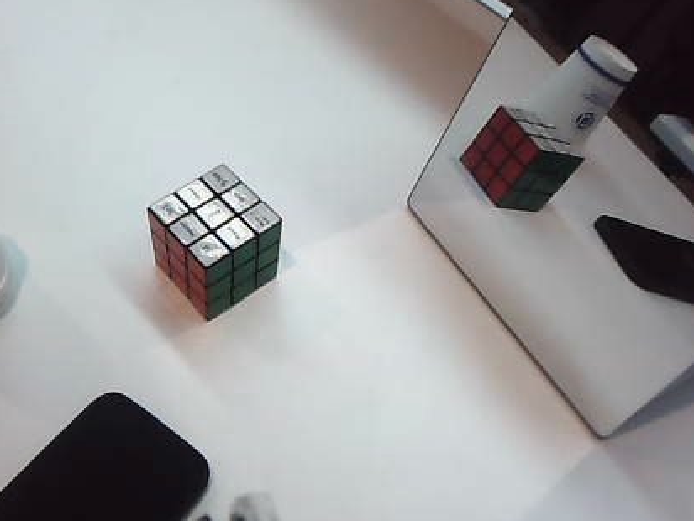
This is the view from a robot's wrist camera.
- How far away does the spot at 639,431 sit from the point where this was shot? (Unit: cm)
- about 46.5 cm
- Could you figure out which of the spot at 222,505 and the spot at 357,268 is farther away?
- the spot at 357,268
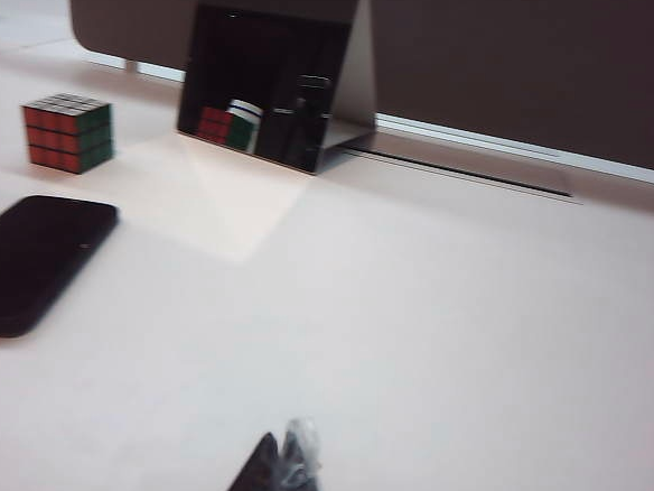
- How far away does the spot at 164,153 sit from the point where this was shot? (Unit: cm)
- about 57.2 cm
- Could you figure out which of the spot at 21,473 and the spot at 31,142 is farther away?
- the spot at 31,142
